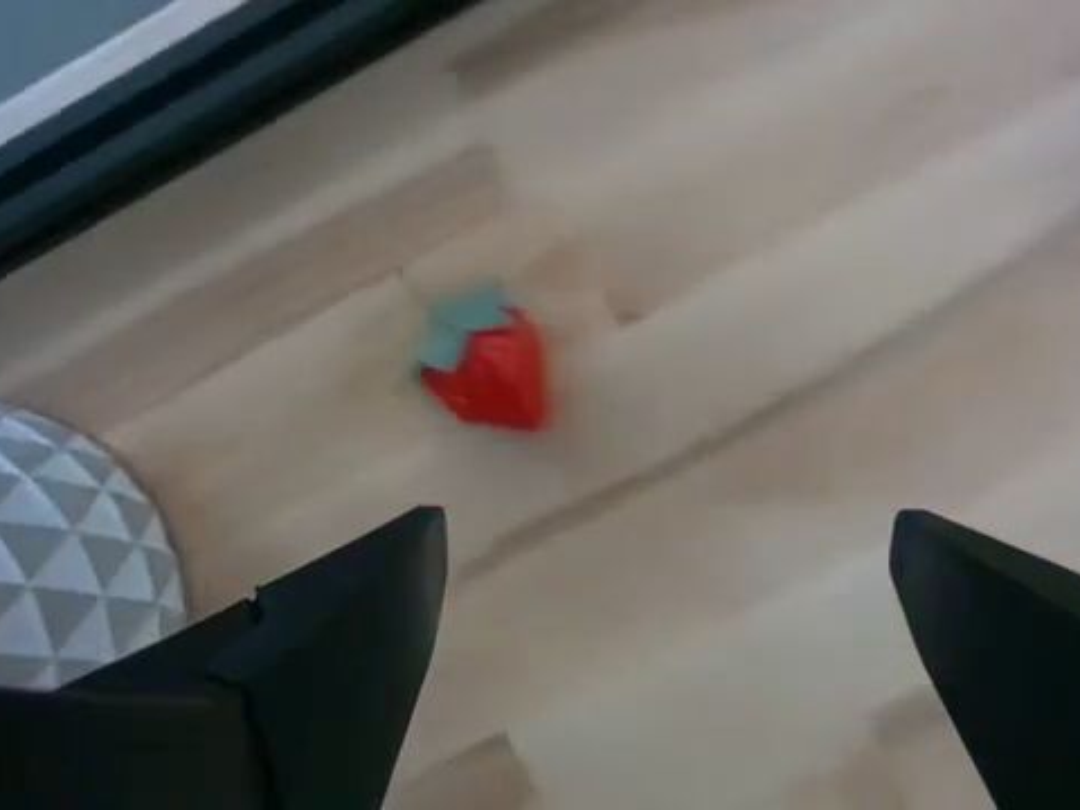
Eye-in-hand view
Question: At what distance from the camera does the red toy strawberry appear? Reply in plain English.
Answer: By my estimate, the red toy strawberry is 17.6 centimeters from the camera.

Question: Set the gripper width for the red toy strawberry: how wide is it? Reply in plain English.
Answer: The width of the red toy strawberry is 3.1 centimeters.

